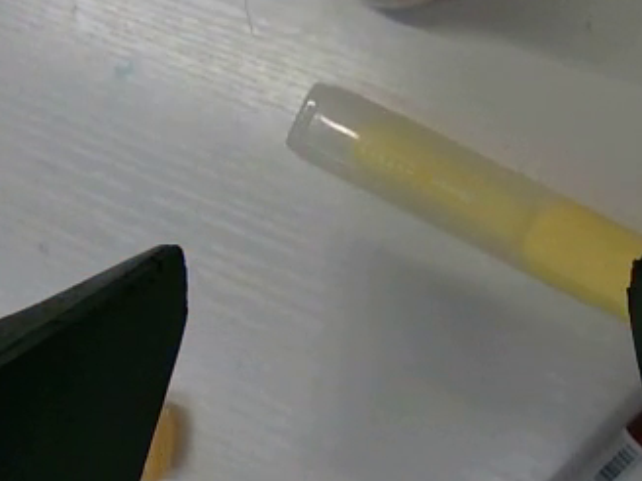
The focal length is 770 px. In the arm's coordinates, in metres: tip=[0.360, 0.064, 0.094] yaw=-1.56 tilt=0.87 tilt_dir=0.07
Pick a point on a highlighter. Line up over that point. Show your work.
Highlighter: at (488, 204)
Spot straight below the gripper: (436, 233)
Error right in the picture ≈ 0.015 m
Error up in the picture ≈ 0.009 m
Picture right, in the arm's axes = (cos(yaw), sin(yaw)) = (cos(-1.56), sin(-1.56)) = (0.011, -1.000)
Picture up, in the arm's axes = (-sin(yaw), cos(yaw)) = (1.000, 0.011)
Move = error right × picture right + error up × picture up = 0.015 × (0.011, -1.000) + 0.009 × (1.000, 0.011) = (0.009, -0.015) m
Target = tip + move = (0.360, 0.064) + (0.009, -0.015) = (0.369, 0.049) m
Length of the move = √(0.009² + (-0.015)²) = 0.017 m
Lined up before moving (within 0.02 m)? 0.017 < 0.02, so yes
